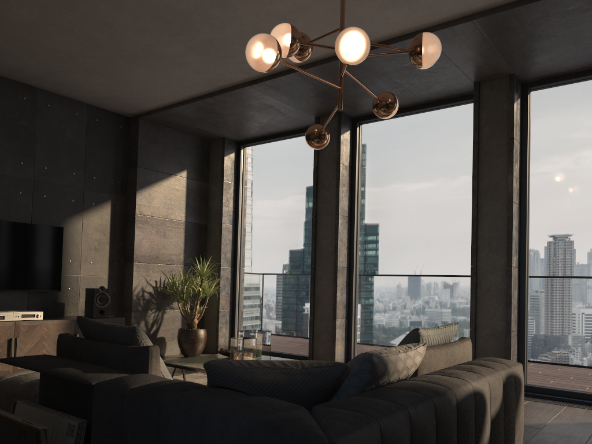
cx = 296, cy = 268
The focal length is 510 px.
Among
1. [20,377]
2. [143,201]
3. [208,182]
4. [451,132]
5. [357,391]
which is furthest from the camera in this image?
[208,182]

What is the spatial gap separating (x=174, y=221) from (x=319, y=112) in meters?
2.40

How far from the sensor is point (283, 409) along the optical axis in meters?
1.59

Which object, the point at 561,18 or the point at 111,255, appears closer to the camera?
the point at 561,18

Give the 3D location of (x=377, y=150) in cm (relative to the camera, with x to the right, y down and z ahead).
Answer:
(95, -139, 596)

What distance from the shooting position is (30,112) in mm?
5514

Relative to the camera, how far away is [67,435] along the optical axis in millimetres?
2204

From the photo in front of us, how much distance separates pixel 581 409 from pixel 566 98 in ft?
9.22

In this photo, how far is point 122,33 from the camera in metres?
4.30

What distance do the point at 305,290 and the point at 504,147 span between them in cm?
288

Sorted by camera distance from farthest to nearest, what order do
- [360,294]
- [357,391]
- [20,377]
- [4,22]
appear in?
1. [360,294]
2. [4,22]
3. [20,377]
4. [357,391]

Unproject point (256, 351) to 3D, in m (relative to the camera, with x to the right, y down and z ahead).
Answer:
(-0.32, 0.67, 4.18)

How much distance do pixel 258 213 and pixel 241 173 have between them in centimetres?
68

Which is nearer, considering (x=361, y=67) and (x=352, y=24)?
(x=352, y=24)

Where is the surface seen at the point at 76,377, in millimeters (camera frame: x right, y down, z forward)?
(-895, 441, 2078)

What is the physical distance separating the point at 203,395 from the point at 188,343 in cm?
486

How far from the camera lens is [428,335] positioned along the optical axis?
2605 millimetres

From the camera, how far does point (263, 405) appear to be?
158 cm

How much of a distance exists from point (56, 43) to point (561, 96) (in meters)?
4.64

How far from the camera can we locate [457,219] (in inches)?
211

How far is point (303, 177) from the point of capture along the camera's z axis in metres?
6.60

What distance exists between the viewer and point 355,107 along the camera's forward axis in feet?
18.9

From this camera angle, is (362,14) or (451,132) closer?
(362,14)
